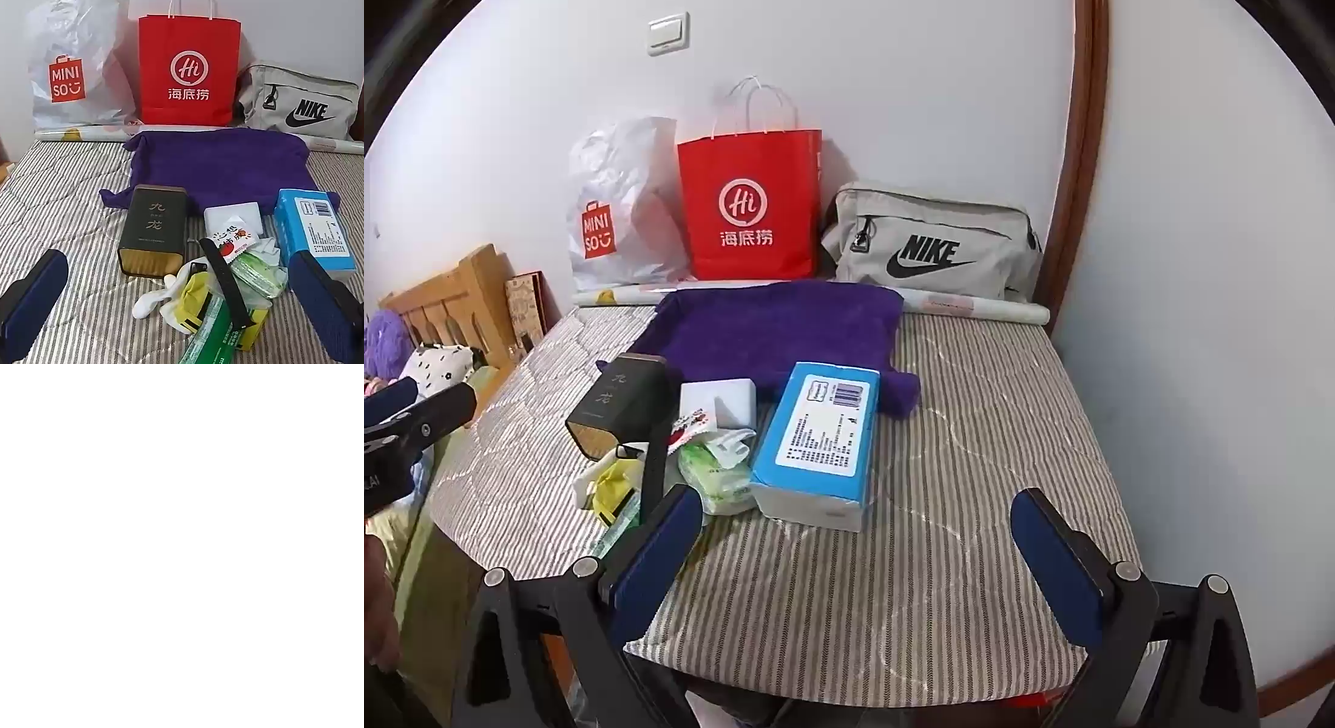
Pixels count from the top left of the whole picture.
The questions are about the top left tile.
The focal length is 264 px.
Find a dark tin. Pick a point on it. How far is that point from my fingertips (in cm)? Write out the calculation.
Where the fingertips would meet: pixel (178, 245), depth ≈ 13.1 cm
Dark tin: pixel (155, 229), depth ≈ 32.0 cm
Forward = object depth − fingertip depth = 32.0 − 13.1 = 18.9 cm
Right of the fingertips ≈ -2.9 cm
Down from the fingertips ≈ 3.0 cm
Total distance = √(forward² + right² + down²) = √(18.9² + (-2.9)² + 3.0²) = 19.4 cm
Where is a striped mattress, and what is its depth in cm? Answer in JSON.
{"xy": [63, 221], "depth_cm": 40.2}
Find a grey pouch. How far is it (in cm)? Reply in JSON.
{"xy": [299, 104], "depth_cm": 58.4}
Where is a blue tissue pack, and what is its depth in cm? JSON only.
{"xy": [317, 229], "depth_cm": 32.9}
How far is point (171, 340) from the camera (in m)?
0.266
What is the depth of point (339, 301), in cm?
6.6
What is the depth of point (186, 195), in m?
0.382
